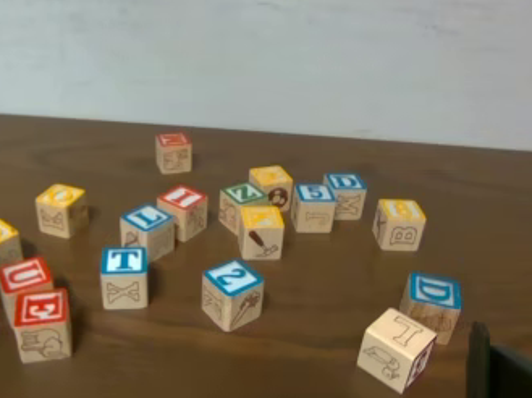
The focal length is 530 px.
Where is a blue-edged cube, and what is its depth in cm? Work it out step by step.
Position in the image: (429, 306)
Edge pixels: (403, 297), (458, 316)
Span in the image = sqrt((458 - 403)^2 + (316 - 297)^2) = 58 px
True span: about 3.5 cm
Depth = focal length * true span / span in the image = 530 * 3.5 / 58 = 32.0 cm
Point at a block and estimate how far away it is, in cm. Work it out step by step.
Position in the image: (396, 343)
Edge pixels: (377, 377), (412, 321)
Span in the image = sqrt((412 - 377)^2 + (377 - 321)^2) = 66 px
True span: about 3.9 cm
Depth = focal length * true span / span in the image = 530 * 3.9 / 66 = 31.3 cm
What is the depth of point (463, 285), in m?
0.385
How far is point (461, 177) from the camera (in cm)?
53.2
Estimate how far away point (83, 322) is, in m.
0.343
